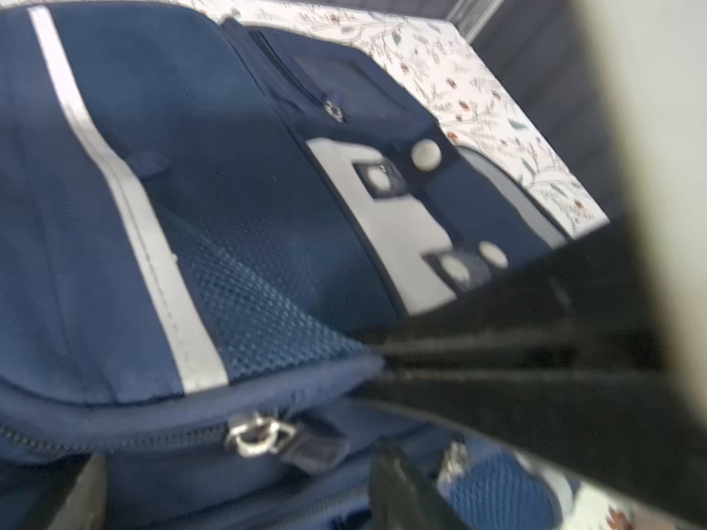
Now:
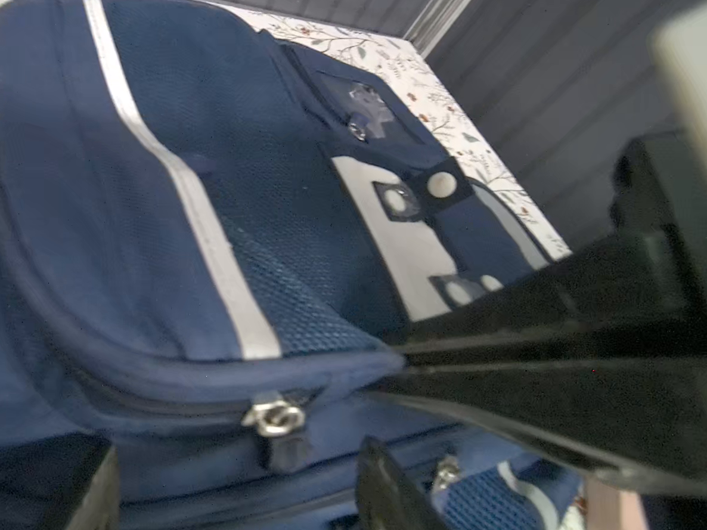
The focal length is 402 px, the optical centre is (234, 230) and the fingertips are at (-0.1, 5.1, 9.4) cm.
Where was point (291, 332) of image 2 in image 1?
[243, 350]
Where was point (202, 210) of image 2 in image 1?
[145, 221]
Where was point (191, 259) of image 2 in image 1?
[128, 281]
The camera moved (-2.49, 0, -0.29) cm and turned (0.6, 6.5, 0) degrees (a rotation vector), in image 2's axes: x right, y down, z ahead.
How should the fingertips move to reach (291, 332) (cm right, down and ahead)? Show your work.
In image 1: (243, 350)
Lens distortion: small
Without the rotation = (243, 350) rotated by (-0.6, -6.5, 0) degrees = (197, 355)
Disparity in x = 197 − 291 = -94 px
Pixels from centre = 197 − 234 = -37 px
Depth = (focal length × move right − pixels from centre × move ahead) ÷ disparity = (402 × (-2.49) − (-37) × (-0.29)) ÷ (-94) = (-1000.98 − 10.73) ÷ (-94) = -1011.71 ÷ (-94) = 10.8 cm
Right of the camera ≈ 1.5 cm
Down from the camera ≈ 2.5 cm
Offset = (right, down, depth) − fingertips = (1.5, 2.5, 10.8) − (-0.1, 5.1, 9.4) = (1.6, -2.6, 1.4) cm
Would closing now pinch that exact spot? no
